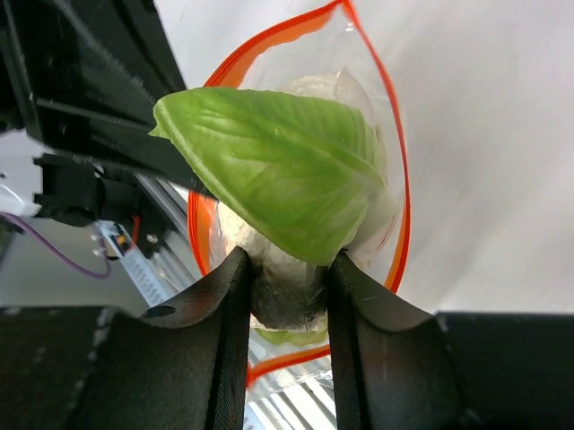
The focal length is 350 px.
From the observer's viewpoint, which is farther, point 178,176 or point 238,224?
point 178,176

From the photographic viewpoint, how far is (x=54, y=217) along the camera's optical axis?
0.44 meters

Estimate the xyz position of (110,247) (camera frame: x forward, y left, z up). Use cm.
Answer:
(57.7, 29.2, -6.3)

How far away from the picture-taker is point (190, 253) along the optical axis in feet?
1.61

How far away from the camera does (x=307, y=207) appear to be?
11.5 cm

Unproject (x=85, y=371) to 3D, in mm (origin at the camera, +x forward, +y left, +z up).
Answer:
(35, 21, -17)

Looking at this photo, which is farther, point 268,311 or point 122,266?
point 122,266

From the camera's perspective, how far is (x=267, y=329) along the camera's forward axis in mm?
135

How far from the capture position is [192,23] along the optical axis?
537mm

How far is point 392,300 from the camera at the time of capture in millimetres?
83

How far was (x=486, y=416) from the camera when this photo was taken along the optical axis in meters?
0.03

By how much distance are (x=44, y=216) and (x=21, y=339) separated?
0.48 m

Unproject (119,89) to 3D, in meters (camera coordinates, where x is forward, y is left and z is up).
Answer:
(0.143, 0.068, 0.050)

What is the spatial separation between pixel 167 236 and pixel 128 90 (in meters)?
0.40

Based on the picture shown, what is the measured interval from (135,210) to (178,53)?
25.3 cm

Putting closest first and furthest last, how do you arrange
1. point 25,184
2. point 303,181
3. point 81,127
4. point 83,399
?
1. point 83,399
2. point 303,181
3. point 81,127
4. point 25,184

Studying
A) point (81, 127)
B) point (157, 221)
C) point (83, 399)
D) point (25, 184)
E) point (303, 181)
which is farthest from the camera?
point (157, 221)

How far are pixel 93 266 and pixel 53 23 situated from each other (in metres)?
0.56

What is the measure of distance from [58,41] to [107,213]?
0.41 meters

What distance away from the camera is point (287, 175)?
0.11 metres

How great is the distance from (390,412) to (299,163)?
0.247ft

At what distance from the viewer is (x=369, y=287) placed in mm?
94

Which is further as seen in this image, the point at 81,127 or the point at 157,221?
the point at 157,221
